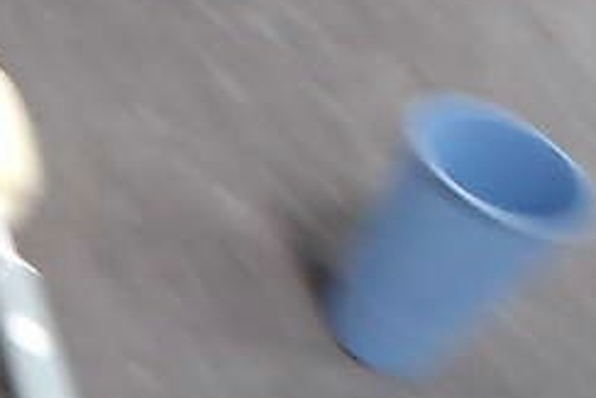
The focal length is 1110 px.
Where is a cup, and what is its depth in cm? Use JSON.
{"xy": [448, 264], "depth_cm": 45.7}
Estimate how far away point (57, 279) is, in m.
0.48
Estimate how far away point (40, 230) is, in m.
0.50
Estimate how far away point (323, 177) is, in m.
0.60
